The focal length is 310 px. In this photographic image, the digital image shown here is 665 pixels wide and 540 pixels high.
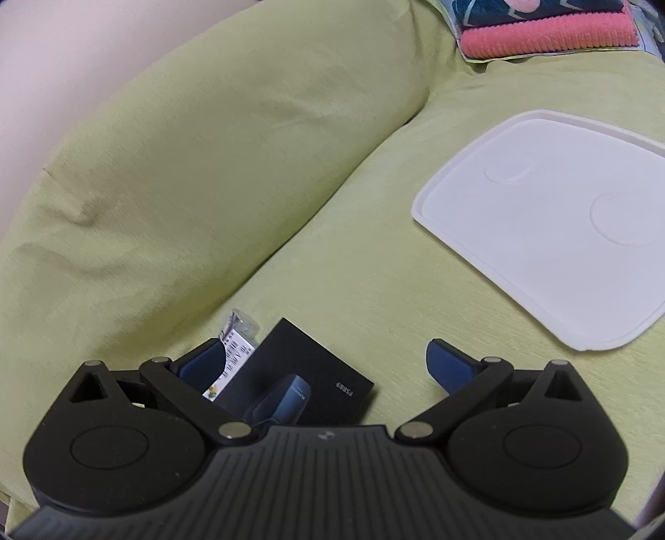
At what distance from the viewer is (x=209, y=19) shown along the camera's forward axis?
2.061 feet

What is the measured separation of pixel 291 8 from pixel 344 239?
511mm

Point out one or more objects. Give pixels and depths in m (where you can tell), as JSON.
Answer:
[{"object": "barcode", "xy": [234, 353], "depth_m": 0.335}, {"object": "yellow-green bedding", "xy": [374, 270], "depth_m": 0.312}, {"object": "white plastic tray", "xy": [540, 258], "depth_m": 0.183}, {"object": "big green cushion", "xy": [207, 145], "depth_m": 0.453}, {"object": "dark patterned cloth", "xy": [560, 6]}, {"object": "folded pink towel", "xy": [548, 35]}]

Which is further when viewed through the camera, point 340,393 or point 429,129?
point 429,129

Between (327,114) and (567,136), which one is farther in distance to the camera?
(327,114)

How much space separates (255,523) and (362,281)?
0.287 meters

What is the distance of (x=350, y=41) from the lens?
20.27 inches

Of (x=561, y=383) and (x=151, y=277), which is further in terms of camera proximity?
(x=151, y=277)

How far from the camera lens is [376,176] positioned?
48.2cm

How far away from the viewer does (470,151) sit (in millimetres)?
327

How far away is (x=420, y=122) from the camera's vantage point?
1.825 feet

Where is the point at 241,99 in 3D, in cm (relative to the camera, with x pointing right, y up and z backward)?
(-14.5, 28.7, -45.7)

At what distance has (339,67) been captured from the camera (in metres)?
0.515

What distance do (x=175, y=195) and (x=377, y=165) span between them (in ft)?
1.130

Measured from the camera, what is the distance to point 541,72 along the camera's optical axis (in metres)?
0.387

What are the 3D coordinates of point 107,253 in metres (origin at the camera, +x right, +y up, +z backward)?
(-0.366, 0.024, -0.423)

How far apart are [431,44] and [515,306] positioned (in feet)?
2.508

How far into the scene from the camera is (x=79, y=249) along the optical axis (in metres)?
0.403
